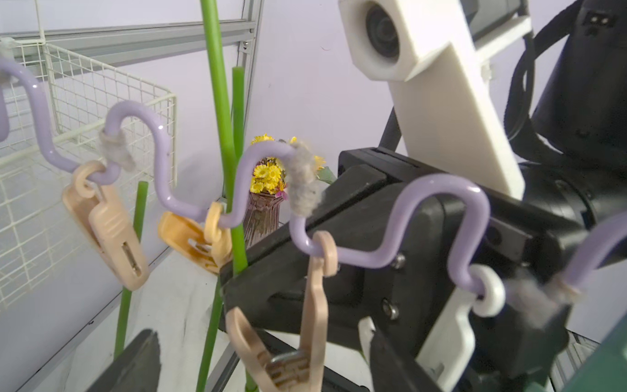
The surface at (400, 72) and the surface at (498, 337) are 88 millimetres apart.
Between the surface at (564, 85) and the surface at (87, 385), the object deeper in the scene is the surface at (87, 385).
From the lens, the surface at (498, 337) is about 116 millimetres away.
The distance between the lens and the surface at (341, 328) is 129 millimetres.
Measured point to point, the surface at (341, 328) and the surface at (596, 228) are 84 millimetres apart.
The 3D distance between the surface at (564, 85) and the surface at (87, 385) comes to 551 millimetres.
